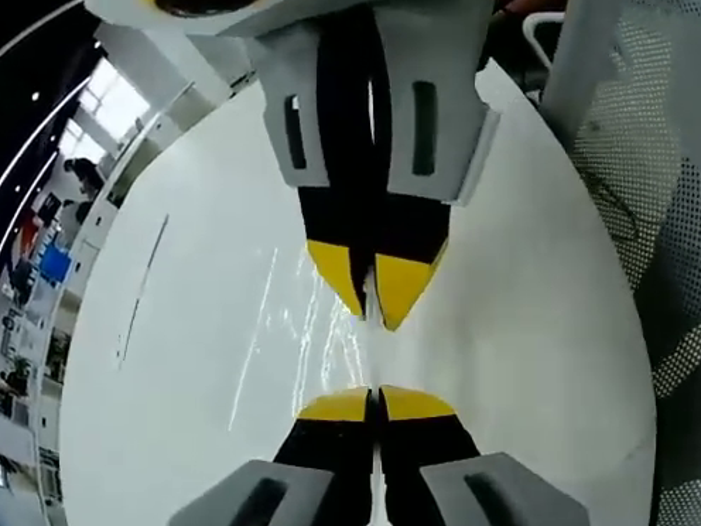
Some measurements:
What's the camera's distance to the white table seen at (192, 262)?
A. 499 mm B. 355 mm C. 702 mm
B

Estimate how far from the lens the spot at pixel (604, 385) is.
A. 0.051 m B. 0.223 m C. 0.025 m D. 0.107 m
D

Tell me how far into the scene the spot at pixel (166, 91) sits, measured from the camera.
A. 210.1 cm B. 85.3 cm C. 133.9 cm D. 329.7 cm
D

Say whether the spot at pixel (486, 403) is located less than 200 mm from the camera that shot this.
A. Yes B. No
A

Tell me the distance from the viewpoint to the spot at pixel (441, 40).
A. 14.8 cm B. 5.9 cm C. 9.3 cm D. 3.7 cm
B

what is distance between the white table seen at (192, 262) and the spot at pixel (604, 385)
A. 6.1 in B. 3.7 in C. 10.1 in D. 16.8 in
D

